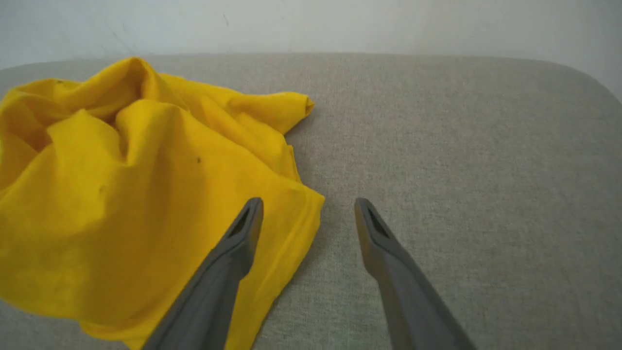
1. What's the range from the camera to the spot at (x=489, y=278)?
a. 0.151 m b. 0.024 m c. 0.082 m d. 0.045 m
a.
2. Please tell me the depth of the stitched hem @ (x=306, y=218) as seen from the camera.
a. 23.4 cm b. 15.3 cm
b.
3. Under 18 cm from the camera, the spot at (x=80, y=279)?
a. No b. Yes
b.
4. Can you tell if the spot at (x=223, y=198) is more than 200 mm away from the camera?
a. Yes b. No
b.
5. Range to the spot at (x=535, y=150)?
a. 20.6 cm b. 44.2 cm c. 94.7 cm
a.
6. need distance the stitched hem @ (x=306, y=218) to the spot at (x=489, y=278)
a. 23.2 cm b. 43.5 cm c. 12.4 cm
c.
